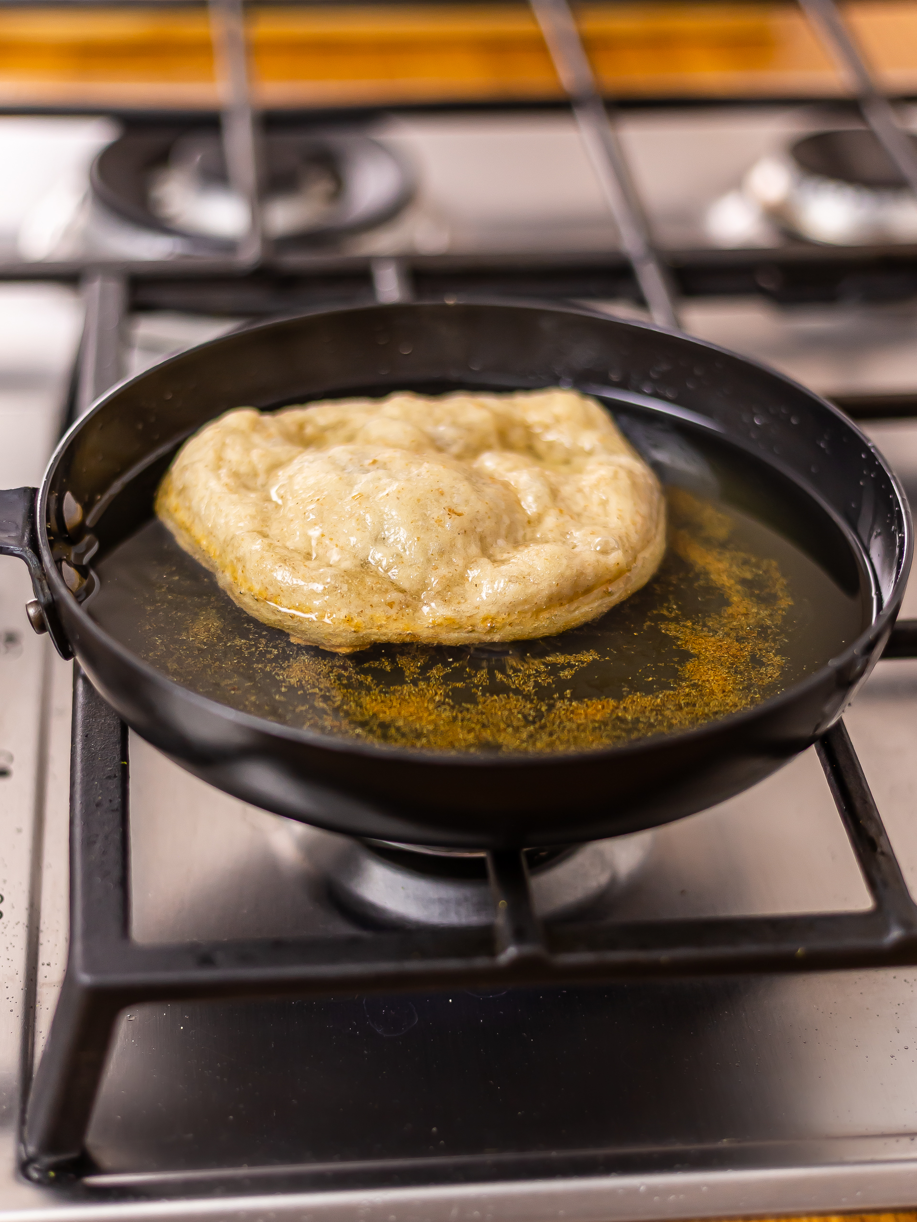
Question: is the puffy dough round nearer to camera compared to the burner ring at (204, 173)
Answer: yep

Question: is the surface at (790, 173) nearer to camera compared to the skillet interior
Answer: nope

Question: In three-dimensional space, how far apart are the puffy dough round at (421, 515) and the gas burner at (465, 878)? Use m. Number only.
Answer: 0.083

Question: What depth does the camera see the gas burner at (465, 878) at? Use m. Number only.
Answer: 0.387

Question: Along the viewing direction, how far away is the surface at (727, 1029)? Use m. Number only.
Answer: 0.367

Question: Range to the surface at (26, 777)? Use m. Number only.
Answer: 0.400

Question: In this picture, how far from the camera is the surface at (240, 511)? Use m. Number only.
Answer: 0.397

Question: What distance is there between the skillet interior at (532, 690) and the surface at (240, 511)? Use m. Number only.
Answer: 0.081

